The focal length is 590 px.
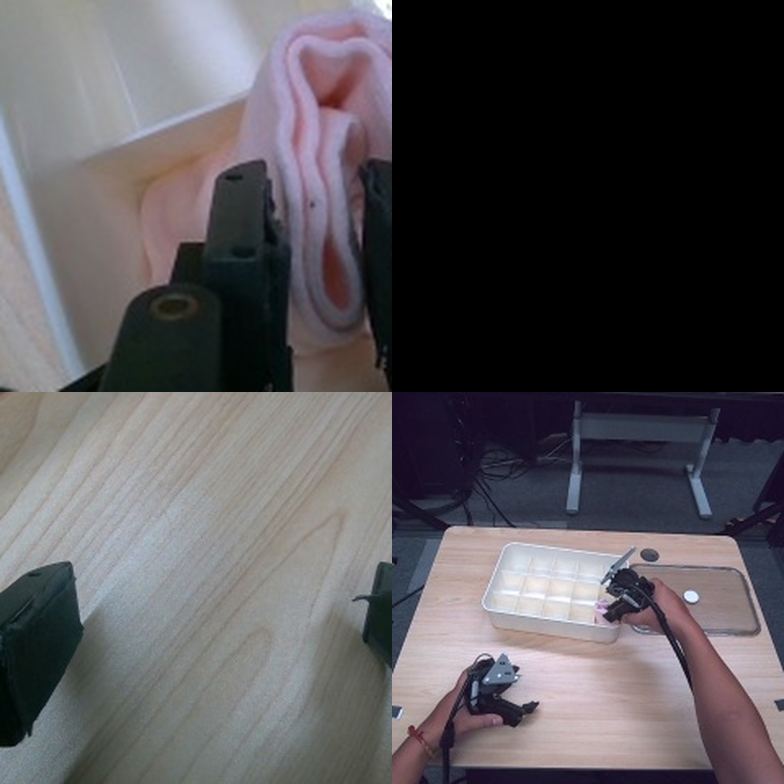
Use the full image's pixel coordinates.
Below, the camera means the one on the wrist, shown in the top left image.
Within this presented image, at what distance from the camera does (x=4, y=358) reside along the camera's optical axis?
0.169 m

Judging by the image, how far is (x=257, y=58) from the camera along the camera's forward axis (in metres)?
0.166

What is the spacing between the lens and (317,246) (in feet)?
0.279

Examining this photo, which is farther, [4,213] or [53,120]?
[4,213]

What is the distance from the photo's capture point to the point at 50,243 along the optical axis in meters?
0.092

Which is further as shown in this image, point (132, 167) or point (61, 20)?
point (61, 20)

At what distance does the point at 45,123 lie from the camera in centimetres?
11.2

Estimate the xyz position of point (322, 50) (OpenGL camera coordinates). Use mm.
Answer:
(18, 21, -84)

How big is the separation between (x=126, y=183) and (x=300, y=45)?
0.077 metres

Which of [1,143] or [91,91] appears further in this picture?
[91,91]

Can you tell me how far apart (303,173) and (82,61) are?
9.5 cm

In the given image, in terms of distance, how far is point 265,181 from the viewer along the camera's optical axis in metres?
0.087

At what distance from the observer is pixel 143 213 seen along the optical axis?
158 mm

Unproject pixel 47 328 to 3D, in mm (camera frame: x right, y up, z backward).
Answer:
(-40, -36, -169)

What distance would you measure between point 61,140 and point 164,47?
0.207 feet

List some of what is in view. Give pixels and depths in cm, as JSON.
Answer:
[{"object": "pink cloth", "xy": [371, 88], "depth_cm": 8.3}]

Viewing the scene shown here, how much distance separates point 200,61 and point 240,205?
0.312 ft

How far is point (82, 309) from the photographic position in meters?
0.096
